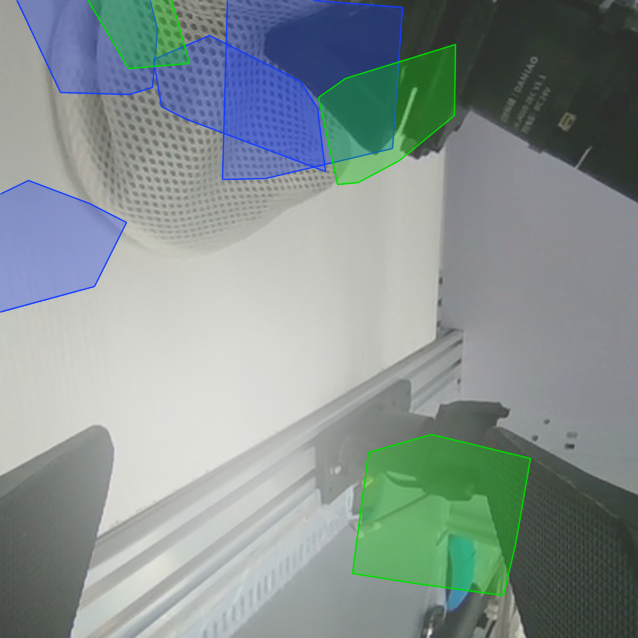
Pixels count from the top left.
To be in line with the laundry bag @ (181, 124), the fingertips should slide 5.5 cm to the left.
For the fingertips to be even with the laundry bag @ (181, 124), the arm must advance 19.2 cm.
